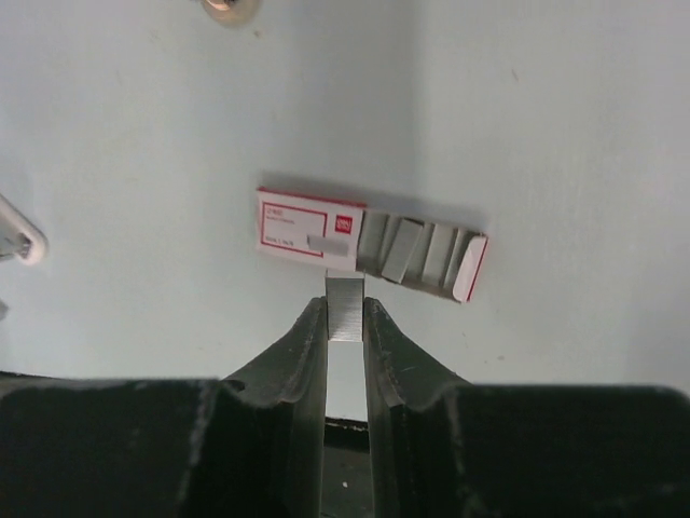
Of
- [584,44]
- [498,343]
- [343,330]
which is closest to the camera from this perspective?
[343,330]

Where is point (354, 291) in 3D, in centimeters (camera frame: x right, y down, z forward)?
(0.1, 1.0, 14.3)

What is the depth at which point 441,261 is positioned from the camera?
239mm

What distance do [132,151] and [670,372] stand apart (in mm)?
353

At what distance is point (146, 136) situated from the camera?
0.926 ft

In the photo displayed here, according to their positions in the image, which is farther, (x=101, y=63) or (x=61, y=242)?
(x=61, y=242)

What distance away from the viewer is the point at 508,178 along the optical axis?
0.220m

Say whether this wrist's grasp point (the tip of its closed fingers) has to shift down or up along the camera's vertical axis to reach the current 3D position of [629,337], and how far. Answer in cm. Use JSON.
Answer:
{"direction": "down", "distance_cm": 2.3}

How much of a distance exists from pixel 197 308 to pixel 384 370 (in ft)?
0.816

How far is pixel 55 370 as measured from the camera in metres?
0.372

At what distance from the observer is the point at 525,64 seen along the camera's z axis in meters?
0.205

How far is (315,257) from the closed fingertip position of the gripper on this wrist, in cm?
10.6

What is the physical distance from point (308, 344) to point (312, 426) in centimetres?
2.6

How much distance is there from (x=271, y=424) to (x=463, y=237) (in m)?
0.201

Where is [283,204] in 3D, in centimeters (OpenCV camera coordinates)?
(-4.0, -3.4, 25.1)

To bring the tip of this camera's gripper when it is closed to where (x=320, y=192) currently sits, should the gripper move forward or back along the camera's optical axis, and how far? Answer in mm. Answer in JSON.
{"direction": "forward", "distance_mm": 104}

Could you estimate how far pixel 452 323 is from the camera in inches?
9.81

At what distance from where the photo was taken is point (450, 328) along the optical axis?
0.250 m

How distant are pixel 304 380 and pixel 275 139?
0.662 feet

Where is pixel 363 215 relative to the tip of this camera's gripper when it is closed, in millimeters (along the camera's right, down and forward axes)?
(9, -43, 90)

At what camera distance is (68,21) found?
280mm

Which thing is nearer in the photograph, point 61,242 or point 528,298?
point 528,298

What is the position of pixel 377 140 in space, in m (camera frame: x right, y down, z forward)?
(0.016, -0.067, 0.235)

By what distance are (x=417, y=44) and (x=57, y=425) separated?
231mm

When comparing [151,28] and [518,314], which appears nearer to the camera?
[518,314]

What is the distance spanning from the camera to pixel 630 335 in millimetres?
221

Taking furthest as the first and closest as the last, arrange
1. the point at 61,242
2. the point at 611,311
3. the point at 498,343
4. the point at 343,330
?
the point at 61,242 > the point at 498,343 > the point at 611,311 > the point at 343,330
